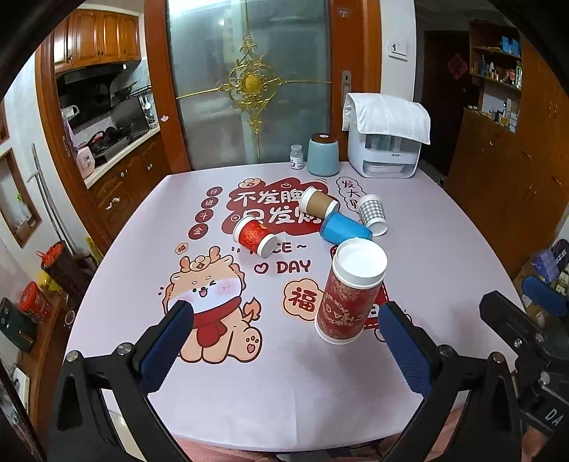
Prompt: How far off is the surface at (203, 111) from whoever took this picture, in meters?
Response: 0.722 m

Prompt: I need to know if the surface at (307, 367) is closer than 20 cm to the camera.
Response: no

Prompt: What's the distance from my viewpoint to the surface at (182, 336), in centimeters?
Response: 9.4 cm

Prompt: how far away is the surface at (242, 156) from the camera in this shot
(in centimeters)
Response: 87.9 cm

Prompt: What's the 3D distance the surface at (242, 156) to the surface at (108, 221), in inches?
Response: 45.5 in

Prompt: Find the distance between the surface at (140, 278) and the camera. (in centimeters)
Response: 44.1 cm

